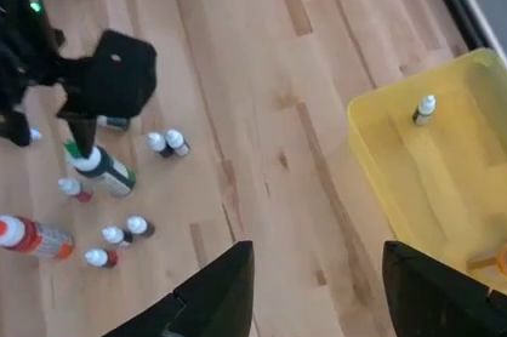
Would the small bottle @ column 74, row 187 appear on the left or right if this photo were shown mirrored? right
If a perception system reported the small bottle @ column 74, row 187's side relative to the gripper in the camera view without error, which side would it report, left or right? left
Turned upside down, would this picture show the white cap @ column 95, row 256 on the gripper's left? no
Could a small rightward step, from the camera's view, help line the gripper up with the white cap @ column 95, row 256? no
